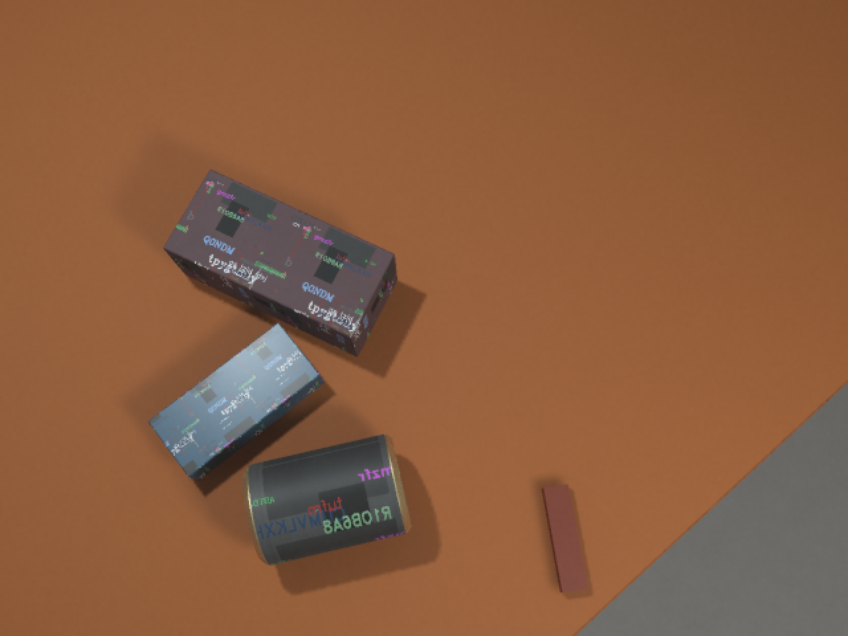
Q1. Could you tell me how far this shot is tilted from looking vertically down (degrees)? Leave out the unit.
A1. 15

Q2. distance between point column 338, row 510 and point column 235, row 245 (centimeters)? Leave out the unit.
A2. 21.5

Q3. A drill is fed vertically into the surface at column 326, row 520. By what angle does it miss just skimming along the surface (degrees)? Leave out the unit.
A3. 62

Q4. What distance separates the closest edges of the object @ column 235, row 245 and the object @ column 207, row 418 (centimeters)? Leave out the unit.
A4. 0.7

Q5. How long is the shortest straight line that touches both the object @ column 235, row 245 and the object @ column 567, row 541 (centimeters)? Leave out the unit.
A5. 17.9

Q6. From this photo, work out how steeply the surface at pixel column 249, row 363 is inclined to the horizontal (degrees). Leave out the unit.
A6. 0

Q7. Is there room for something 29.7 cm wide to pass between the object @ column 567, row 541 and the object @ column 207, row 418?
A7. No.

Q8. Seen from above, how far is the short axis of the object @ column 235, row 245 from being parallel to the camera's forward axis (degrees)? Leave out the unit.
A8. 26

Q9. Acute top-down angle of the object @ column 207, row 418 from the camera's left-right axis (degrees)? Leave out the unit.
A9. 39

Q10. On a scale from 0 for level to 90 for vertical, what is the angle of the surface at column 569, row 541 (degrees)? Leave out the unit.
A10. 0

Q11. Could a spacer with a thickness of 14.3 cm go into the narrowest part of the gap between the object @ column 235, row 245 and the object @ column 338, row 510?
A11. No.

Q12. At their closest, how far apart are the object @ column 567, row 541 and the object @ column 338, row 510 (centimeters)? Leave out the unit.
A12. 10.4

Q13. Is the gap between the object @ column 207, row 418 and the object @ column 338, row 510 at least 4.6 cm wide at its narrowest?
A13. No.

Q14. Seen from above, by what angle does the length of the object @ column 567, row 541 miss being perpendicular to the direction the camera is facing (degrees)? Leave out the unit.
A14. 82

